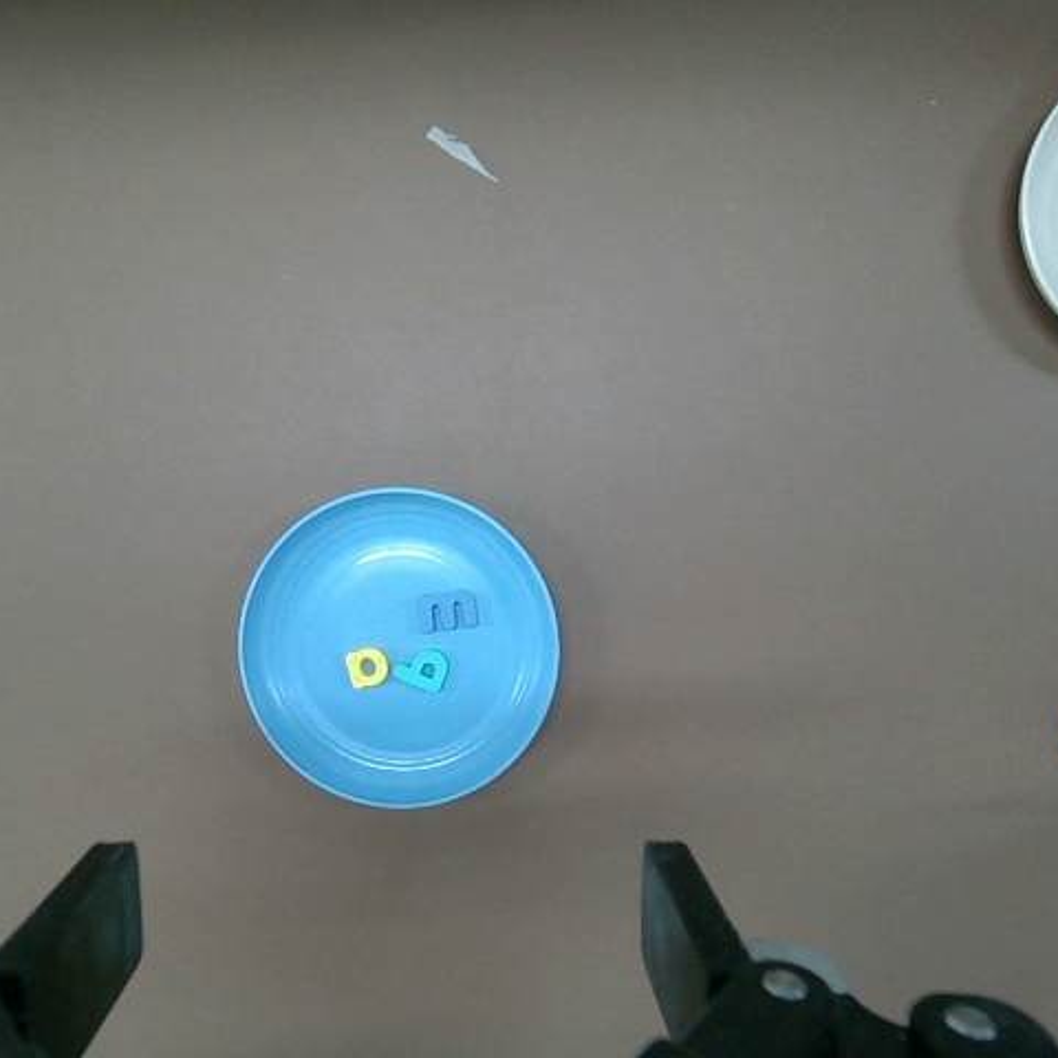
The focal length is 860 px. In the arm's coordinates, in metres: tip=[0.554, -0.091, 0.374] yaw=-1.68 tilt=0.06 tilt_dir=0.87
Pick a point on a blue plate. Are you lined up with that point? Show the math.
Blue plate: at (400, 622)
Going straight down, the gripper lands at: (464, 606)
Offset right in the picture: about -0.041 m
Offset up in the picture: about -0.011 m
Picture right, in the arm's axes = (cos(yaw), sin(yaw)) = (cos(-1.68), sin(-1.68)) = (-0.109, -0.994)
Picture up, in the arm's axes = (-sin(yaw), cos(yaw)) = (0.994, -0.109)
Move = offset right * picture right + offset up * picture up = -0.041 * (-0.109, -0.994) + (-0.011) * (0.994, -0.109) = (-0.006, 0.042) m
New position = tip + move = (0.554, -0.091) + (-0.006, 0.042) = (0.548, -0.049) m
Length of the move = sqrt((-0.006)^2 + 0.042^2) = 0.042 m
Lined up (within 0.02 m)? 0.042 >= 0.02, so no
